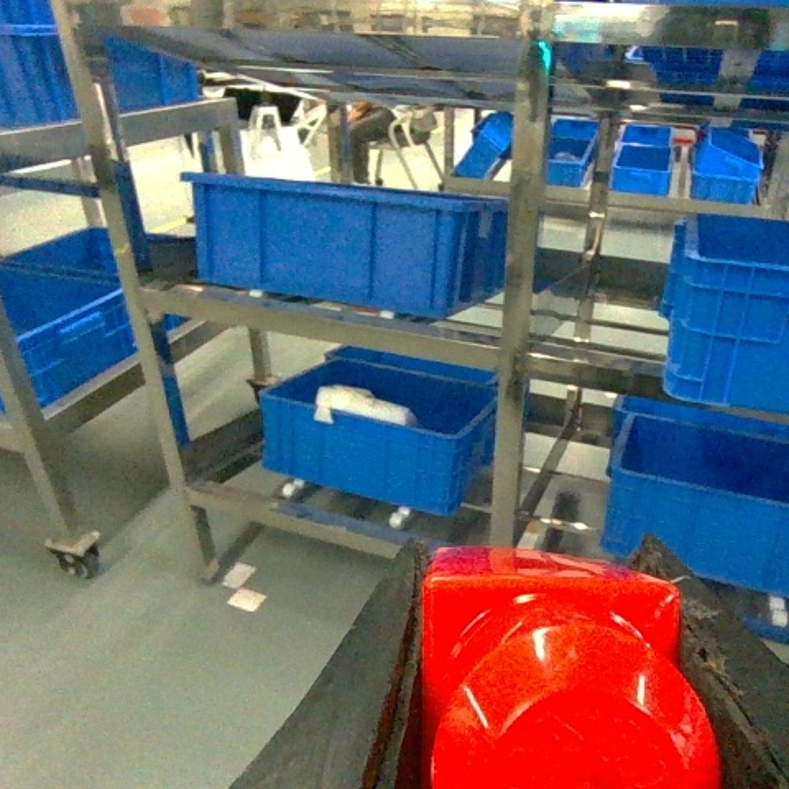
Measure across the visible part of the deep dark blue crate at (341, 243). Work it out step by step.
Real size ≈ 17.5 cm
Edges: (337, 300), (347, 186)
Size in pixels = √((347 - 337)² + (300 - 186)²) = 114 px
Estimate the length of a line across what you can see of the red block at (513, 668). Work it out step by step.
Real size ≈ 2.7 cm
Edges: (423, 668), (676, 668)
Size in pixels = 676 - 423 = 253 px
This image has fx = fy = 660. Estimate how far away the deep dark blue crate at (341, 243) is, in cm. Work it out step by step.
Depth = focal length × real size / size in pixels = 660 × 17.5 / 114 = 101.3 cm
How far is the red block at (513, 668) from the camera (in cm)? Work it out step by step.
Depth = focal length × real size / size in pixels = 660 × 2.7 / 253 = 7.0 cm
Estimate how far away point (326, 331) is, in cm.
100.0
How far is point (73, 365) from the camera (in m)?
1.355
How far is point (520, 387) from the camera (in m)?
0.944
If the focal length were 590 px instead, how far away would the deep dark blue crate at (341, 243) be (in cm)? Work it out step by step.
Depth = focal length × real size / size in pixels = 590 × 17.5 / 114 = 90.6 cm
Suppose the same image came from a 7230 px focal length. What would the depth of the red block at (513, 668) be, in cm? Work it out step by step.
Depth = focal length × real size / size in pixels = 7230 × 2.7 / 253 = 77.2 cm
